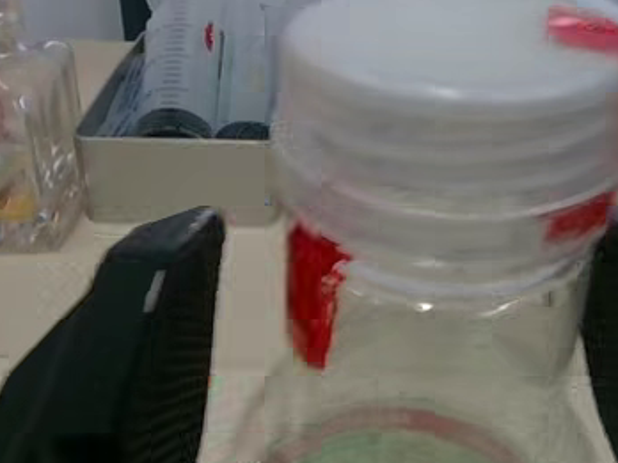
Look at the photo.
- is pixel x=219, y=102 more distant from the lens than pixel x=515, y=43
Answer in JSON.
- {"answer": true}
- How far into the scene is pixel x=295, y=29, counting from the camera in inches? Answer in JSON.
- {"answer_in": 2.8}
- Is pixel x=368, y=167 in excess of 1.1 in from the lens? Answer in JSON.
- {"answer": true}
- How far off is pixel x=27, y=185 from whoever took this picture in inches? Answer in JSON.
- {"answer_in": 13.8}
